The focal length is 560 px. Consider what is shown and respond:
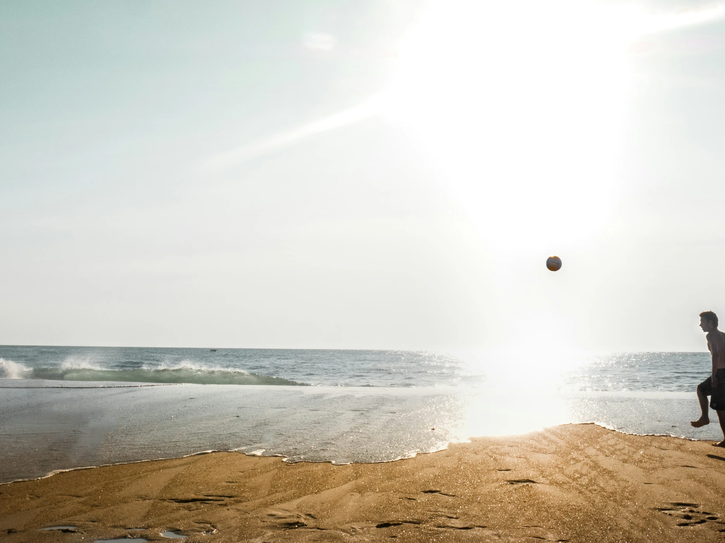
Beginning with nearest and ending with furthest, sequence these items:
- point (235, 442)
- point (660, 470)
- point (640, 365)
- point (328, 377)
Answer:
point (660, 470), point (235, 442), point (328, 377), point (640, 365)

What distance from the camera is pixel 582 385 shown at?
85.9ft

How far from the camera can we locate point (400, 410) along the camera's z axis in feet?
40.2

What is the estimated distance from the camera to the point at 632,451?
7189 millimetres

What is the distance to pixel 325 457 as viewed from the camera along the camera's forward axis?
6.86 m

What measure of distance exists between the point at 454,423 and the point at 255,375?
2242 cm

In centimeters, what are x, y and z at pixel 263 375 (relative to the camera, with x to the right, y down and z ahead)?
(-589, 617, 3266)

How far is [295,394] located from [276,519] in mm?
12192

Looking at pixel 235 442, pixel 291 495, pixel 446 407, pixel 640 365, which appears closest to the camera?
pixel 291 495

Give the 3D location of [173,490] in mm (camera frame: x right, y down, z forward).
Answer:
(-1816, 2116, 5274)

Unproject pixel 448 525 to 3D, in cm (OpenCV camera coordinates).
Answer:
(65, 196, 430)

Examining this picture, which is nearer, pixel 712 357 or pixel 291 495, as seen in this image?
pixel 291 495

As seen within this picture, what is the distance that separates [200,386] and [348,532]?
56.9 ft

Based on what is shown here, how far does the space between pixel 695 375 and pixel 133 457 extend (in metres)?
44.4

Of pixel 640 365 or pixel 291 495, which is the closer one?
pixel 291 495

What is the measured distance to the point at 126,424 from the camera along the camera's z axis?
9.80 metres

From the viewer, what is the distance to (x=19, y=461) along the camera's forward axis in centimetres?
653

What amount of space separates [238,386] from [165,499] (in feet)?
52.7

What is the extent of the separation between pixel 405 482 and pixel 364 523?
127 centimetres

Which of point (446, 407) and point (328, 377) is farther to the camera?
point (328, 377)

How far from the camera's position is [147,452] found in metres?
7.17

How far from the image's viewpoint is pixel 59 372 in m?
31.2

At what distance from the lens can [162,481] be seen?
5.60m
